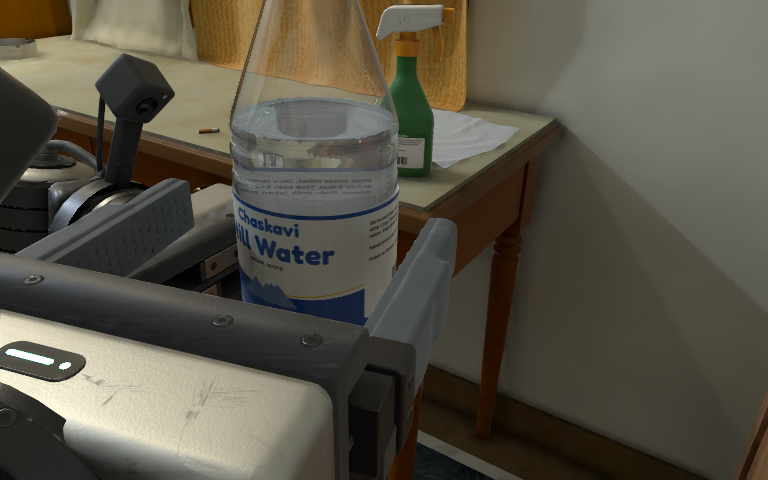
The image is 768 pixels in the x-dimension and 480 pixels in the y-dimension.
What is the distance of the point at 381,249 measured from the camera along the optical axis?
0.745 ft

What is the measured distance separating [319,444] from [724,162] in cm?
109.0

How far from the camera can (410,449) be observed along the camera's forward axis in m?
1.020

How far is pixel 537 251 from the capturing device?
127.1 centimetres

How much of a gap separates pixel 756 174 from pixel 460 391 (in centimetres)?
82.7

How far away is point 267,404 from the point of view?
107mm

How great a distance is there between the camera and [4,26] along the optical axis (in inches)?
66.23

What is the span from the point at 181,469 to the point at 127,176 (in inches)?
9.95

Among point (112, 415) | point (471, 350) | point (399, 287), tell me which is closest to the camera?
point (112, 415)

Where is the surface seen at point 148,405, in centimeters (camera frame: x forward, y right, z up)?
(10.6, -4.1, -2.9)

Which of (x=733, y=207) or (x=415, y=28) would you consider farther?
(x=733, y=207)

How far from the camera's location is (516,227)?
1.178 m

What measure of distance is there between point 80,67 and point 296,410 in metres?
1.559

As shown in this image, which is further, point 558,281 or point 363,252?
point 558,281

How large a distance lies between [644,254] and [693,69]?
34.3 centimetres

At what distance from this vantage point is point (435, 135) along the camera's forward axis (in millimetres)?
1025

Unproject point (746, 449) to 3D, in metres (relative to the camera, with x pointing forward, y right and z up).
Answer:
(0.849, 0.504, -0.291)

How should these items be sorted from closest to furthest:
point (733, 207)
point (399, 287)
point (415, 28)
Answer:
1. point (399, 287)
2. point (415, 28)
3. point (733, 207)

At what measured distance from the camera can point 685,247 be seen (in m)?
1.104

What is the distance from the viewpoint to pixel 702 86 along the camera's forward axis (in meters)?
0.993

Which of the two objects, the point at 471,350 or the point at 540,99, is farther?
the point at 471,350

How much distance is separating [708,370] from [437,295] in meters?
1.190

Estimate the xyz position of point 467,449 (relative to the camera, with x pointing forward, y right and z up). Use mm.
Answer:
(1439, 197, -493)
